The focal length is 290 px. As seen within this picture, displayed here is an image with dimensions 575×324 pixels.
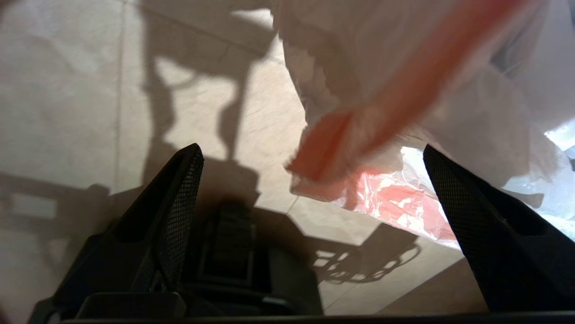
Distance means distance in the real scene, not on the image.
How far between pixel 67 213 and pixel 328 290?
2.089ft

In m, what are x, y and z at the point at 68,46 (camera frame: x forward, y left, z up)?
(0.335, 0.255, 0.136)

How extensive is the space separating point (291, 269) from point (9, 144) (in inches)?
19.73

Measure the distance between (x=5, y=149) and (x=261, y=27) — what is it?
0.43 meters

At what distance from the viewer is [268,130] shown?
1.390ft

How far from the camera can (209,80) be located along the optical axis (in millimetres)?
368

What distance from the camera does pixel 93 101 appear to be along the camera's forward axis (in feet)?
1.26

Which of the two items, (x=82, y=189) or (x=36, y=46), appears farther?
(x=82, y=189)

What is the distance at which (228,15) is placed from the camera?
31.7 centimetres

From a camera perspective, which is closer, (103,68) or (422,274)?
(103,68)

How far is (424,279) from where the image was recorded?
0.78 metres

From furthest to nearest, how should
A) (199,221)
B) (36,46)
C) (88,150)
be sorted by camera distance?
1. (199,221)
2. (88,150)
3. (36,46)

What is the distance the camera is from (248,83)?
372 mm

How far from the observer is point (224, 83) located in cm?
37.1

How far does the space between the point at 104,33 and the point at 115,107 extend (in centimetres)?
10.0

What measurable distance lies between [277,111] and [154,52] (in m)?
0.17

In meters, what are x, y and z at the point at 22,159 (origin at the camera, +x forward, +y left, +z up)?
(0.448, 0.412, 0.007)

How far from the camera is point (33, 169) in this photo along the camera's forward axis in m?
0.46

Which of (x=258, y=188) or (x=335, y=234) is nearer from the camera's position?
(x=258, y=188)

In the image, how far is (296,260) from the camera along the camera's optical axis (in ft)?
2.09

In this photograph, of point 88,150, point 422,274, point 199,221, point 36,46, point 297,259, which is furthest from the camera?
point 422,274

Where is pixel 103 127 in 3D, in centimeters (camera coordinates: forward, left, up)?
(41.2, 26.4, 5.2)

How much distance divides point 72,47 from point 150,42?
9.3 cm
